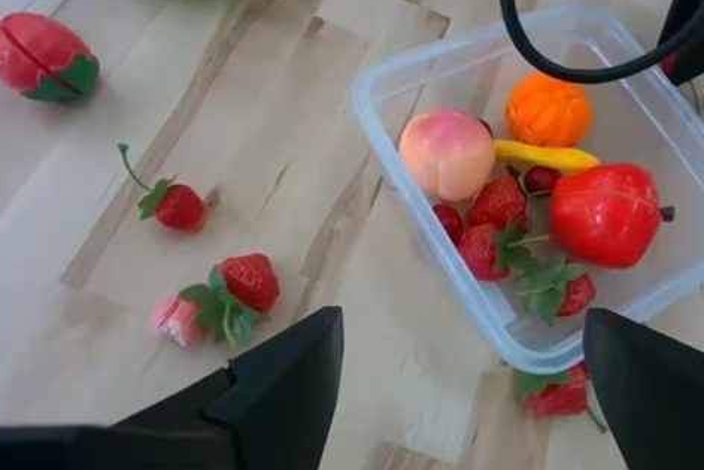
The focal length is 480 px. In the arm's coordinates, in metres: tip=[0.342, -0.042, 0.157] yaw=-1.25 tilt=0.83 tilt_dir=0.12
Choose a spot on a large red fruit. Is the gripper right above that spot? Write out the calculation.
Large red fruit: pixel (604, 212)
Spot straight below the gripper: (379, 414)
Error right in the image: about 0.109 m
Error up in the image: about 0.096 m
Image right, in the arm's axes = (cos(yaw), sin(yaw)) = (cos(-1.25), sin(-1.25)) = (0.315, -0.949)
Image up, in the arm's axes = (-sin(yaw), cos(yaw)) = (0.949, 0.315)
Move = error right * image right + error up * image up = 0.109 * (0.315, -0.949) + 0.096 * (0.949, 0.315) = (0.125, -0.073) m
New position = tip + move = (0.342, -0.042) + (0.125, -0.073) = (0.467, -0.115) m
Distance to move = sqrt(0.125^2 + (-0.073)^2) = 0.145 m
Lined up (within 0.02 m)? 0.145 >= 0.02, so no
